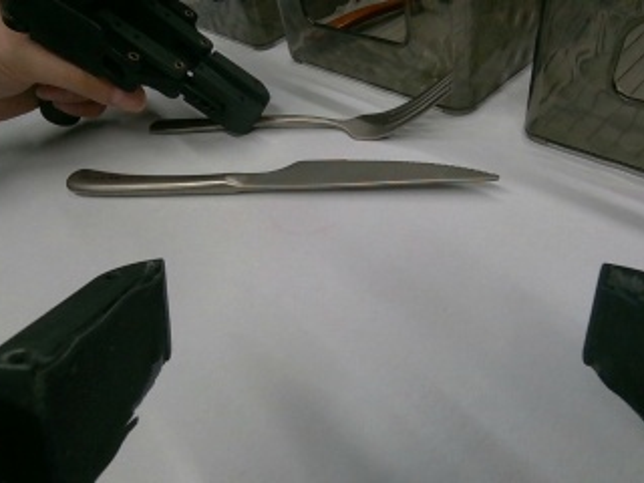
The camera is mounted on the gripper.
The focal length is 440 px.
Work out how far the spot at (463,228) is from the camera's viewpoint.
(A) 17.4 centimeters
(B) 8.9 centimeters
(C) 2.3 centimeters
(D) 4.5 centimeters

(A) 17.4 centimeters

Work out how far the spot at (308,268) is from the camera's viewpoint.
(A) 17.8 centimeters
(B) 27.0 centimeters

(A) 17.8 centimeters

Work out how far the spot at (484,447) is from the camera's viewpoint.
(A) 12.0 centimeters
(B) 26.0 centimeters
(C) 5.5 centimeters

(A) 12.0 centimeters

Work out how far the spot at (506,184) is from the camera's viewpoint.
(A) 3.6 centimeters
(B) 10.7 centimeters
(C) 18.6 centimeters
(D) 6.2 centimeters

(C) 18.6 centimeters

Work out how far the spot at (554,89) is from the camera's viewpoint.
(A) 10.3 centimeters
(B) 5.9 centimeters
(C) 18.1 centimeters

(C) 18.1 centimeters

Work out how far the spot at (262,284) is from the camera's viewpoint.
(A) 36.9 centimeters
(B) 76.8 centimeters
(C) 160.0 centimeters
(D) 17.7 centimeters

(D) 17.7 centimeters

